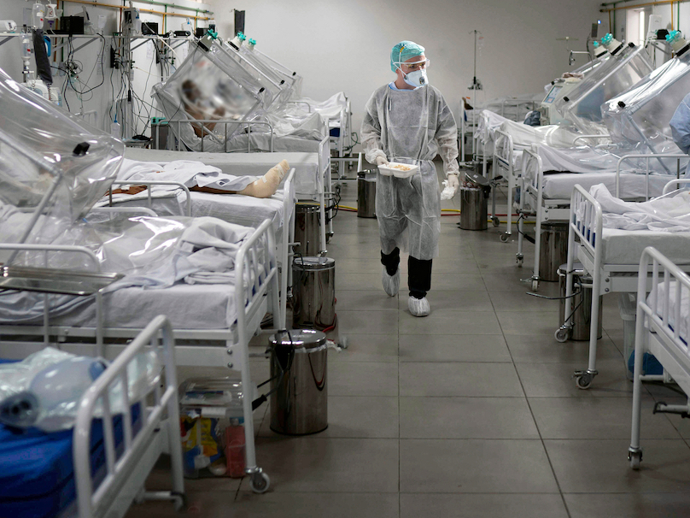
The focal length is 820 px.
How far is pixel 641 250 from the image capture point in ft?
13.2

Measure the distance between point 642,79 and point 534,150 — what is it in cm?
108

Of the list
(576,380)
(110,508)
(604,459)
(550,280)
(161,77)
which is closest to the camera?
(110,508)

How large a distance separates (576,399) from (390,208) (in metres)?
2.04

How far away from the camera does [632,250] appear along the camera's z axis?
402cm

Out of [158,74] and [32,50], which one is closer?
[32,50]

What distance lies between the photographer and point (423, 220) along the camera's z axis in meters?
5.58

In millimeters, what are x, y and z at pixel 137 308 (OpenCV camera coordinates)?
(-789, 187, 3195)

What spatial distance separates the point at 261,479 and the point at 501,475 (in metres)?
0.98

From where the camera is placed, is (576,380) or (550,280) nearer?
(576,380)

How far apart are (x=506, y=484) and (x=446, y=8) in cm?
1218

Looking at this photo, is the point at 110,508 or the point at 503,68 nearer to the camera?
the point at 110,508

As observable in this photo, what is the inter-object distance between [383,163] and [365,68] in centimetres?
928

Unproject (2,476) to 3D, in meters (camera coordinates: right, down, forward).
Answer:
(-0.82, 0.52, 2.04)

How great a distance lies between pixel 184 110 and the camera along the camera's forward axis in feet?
24.9

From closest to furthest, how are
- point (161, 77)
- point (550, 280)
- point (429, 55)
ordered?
point (550, 280) < point (161, 77) < point (429, 55)

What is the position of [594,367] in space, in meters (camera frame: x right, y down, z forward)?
(1.33, 0.58, 4.31)

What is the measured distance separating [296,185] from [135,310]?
3511 millimetres

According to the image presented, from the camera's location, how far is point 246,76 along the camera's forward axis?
7.99 m

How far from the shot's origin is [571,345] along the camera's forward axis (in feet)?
16.5

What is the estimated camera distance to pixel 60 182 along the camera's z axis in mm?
3456

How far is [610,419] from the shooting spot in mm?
3935

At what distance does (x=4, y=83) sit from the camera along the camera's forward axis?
12.7 ft
